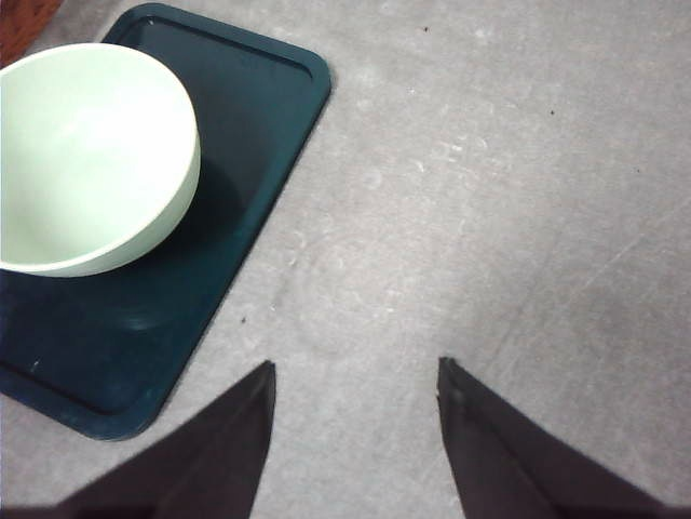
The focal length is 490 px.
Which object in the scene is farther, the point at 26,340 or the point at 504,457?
the point at 26,340

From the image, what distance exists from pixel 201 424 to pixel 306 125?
251 millimetres

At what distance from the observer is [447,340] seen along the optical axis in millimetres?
272

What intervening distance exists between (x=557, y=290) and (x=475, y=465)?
209mm

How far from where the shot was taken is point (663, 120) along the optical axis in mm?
317

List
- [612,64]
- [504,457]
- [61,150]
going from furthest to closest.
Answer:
[612,64] > [61,150] > [504,457]

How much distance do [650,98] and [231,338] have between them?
12.10 inches

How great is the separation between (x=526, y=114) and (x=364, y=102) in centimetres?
10.7

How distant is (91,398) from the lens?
10.28 inches

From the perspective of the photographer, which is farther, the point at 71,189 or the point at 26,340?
the point at 71,189

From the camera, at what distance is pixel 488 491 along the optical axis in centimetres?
8.8

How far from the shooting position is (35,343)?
0.893 feet

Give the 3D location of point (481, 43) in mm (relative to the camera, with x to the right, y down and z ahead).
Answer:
(88, -149, 342)

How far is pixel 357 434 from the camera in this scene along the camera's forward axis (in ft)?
0.841

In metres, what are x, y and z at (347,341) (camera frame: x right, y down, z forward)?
(-0.004, 0.046, 0.273)

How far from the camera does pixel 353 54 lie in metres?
0.341

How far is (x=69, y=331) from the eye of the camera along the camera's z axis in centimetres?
27.4

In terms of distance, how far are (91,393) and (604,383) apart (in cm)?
27.4

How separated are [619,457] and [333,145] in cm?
23.9

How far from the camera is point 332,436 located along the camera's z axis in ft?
0.841

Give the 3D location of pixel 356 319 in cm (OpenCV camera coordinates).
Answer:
(0.1, 3.5, 27.7)

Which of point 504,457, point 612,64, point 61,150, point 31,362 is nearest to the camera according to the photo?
point 504,457

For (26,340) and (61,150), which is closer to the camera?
(26,340)
